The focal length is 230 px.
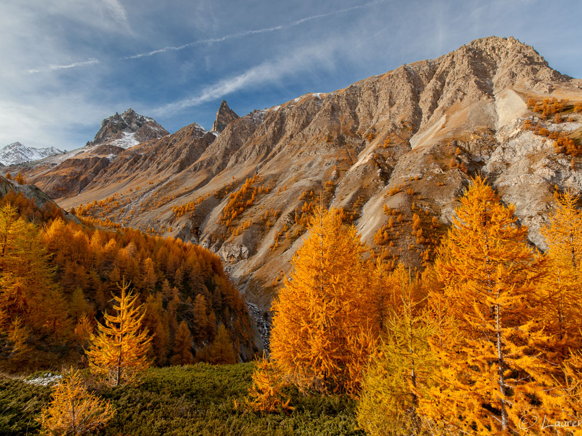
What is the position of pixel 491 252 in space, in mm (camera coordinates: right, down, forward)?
(8530, 1493, 10231)

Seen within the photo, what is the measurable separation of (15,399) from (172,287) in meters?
41.5

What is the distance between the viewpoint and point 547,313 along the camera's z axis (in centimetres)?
1048

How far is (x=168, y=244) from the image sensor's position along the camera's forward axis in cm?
6447

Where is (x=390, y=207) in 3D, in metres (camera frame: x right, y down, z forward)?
(31.10, -3.28, 74.68)

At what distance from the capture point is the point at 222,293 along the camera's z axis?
5610 centimetres

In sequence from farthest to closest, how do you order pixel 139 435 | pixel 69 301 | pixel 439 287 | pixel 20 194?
pixel 20 194
pixel 69 301
pixel 439 287
pixel 139 435

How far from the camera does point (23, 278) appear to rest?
57.1 ft

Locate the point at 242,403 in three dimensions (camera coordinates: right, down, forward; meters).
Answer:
(-2.67, 10.07, 12.56)

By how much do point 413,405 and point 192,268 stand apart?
54.0 metres

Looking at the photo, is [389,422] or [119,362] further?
[119,362]

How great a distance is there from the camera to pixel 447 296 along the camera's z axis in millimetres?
11739

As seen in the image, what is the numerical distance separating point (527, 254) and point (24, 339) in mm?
30496

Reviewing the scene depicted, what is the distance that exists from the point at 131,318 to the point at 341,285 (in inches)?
506

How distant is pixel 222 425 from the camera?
1055 centimetres

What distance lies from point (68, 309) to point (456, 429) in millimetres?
35795

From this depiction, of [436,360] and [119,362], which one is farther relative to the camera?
[119,362]

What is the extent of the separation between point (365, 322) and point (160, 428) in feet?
37.0

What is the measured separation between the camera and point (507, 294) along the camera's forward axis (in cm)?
814

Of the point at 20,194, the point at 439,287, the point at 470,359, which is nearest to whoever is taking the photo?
the point at 470,359

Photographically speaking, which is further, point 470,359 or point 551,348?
point 551,348

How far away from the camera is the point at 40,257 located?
20346 mm

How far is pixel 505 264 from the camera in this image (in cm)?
1151
